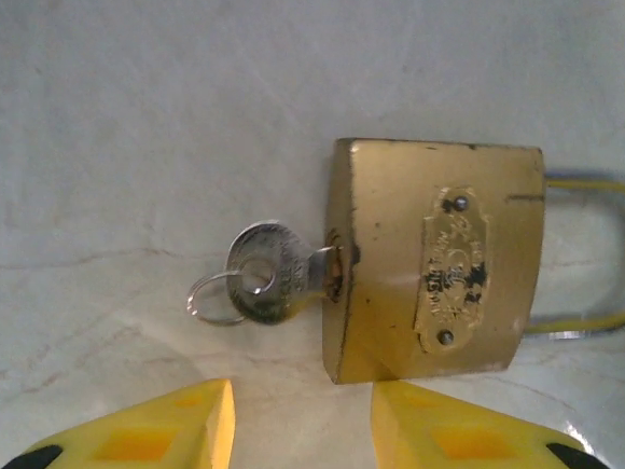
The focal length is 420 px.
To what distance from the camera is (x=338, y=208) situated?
0.080 metres

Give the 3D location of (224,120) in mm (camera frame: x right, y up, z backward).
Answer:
(-17, 22, -81)

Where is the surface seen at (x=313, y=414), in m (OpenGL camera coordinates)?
(0.000, -0.042, -0.098)

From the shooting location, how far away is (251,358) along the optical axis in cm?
9.2

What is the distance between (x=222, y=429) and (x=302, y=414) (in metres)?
0.023

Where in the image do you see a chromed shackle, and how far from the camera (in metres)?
[587, 326], 0.111 metres

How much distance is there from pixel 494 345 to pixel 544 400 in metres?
0.041

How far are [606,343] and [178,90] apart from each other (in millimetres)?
122

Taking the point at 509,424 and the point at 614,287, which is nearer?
the point at 509,424

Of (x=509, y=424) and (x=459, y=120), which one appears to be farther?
(x=459, y=120)

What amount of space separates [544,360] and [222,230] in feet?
0.290

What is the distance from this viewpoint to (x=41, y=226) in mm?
77

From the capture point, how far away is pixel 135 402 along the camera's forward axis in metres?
0.088

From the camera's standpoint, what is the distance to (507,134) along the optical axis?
95 mm

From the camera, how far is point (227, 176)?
8.3cm

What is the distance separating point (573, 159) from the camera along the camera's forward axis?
100mm

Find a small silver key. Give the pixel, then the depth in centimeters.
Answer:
(266, 273), 8.5 centimeters

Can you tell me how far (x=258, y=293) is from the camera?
0.279ft

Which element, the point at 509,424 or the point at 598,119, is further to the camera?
the point at 598,119
